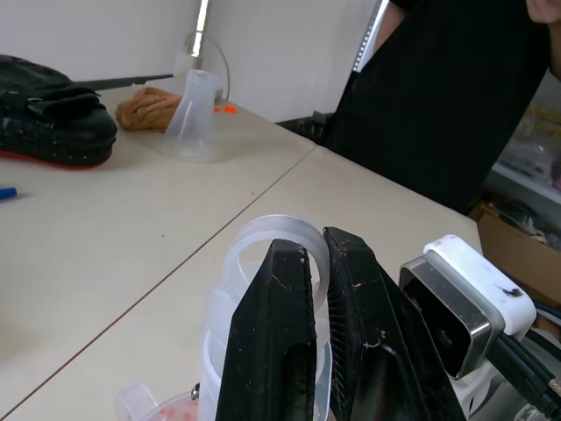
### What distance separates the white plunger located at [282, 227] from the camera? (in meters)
Maybe 0.092 meters.

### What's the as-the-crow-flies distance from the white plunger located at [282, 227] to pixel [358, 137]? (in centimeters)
~78.5 centimeters

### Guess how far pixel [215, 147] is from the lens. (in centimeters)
Roughly 61.6 centimeters from the viewpoint.

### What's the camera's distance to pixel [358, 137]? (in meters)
About 0.830 meters from the camera.

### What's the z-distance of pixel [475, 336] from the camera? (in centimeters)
Close to 12.0 centimeters.

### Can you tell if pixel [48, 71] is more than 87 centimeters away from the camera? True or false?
false

